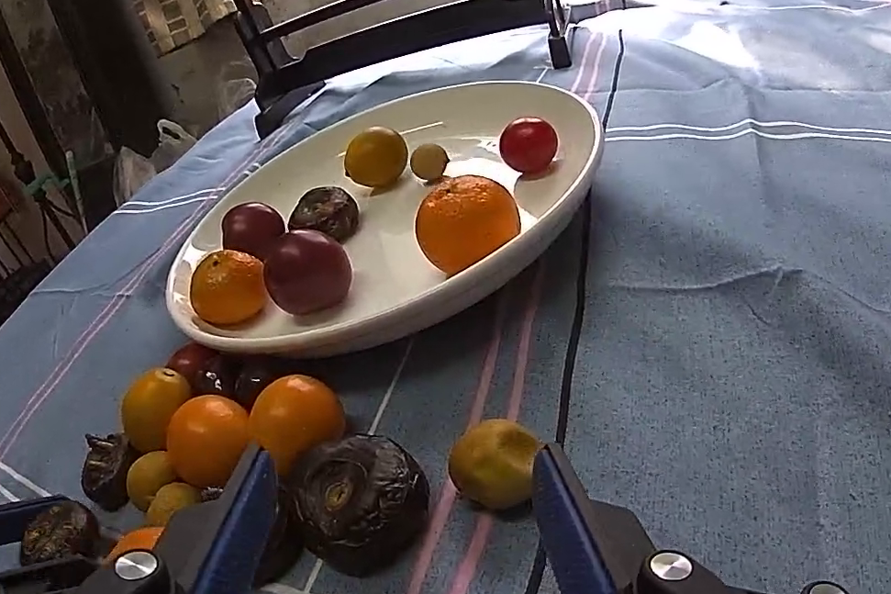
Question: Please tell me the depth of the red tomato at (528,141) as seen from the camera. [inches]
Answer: 11.3

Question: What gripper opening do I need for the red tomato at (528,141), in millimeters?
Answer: 31

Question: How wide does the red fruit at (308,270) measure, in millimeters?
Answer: 41

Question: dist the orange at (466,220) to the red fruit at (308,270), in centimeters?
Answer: 7.6

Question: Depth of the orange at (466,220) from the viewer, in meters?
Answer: 0.230

